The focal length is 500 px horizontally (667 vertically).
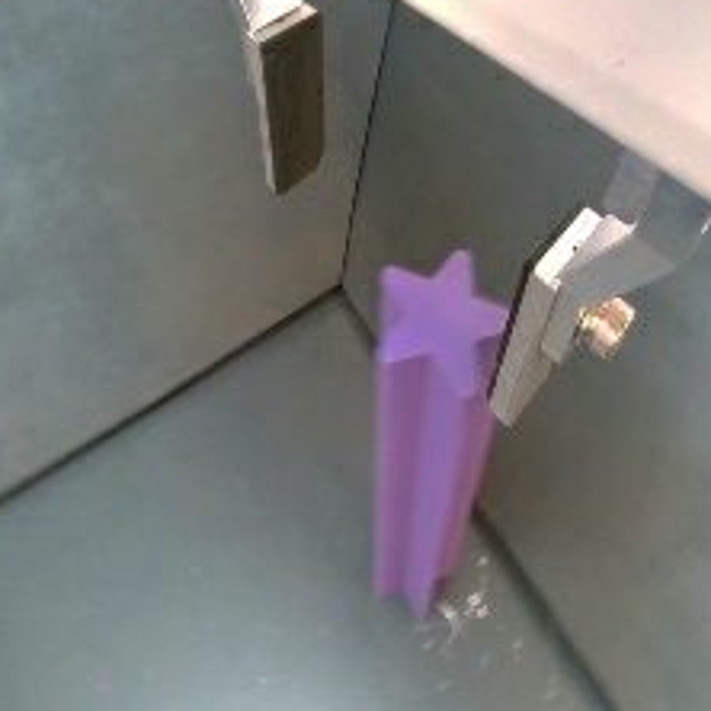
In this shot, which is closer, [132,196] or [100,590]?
[100,590]

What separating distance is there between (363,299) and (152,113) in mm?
155

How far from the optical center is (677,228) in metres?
0.09

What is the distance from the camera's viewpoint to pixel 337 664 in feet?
0.80

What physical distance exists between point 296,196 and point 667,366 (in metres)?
0.23

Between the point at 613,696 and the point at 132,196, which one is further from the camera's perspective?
the point at 132,196

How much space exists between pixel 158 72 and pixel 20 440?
0.587 ft

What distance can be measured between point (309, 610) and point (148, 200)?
201mm

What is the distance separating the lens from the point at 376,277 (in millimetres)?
336

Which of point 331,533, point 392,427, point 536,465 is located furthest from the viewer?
point 331,533

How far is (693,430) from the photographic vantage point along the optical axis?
216mm

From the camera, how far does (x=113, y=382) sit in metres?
0.30

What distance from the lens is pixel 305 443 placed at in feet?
0.99

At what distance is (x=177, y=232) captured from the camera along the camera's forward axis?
309 mm

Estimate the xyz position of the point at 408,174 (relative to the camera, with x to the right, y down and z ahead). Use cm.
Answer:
(3.4, -8.8, 32.8)

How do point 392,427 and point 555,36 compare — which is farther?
point 392,427

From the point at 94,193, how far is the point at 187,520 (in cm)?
15.1

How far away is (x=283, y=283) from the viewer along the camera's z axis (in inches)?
13.34

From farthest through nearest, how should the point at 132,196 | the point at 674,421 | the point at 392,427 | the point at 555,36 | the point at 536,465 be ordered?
1. the point at 132,196
2. the point at 536,465
3. the point at 674,421
4. the point at 392,427
5. the point at 555,36

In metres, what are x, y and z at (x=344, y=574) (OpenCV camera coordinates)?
(-0.006, 0.087, 0.265)

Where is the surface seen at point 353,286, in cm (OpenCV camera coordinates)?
(-0.1, -3.6, 34.8)

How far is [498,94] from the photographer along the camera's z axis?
0.29m

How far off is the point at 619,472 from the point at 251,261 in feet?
0.76
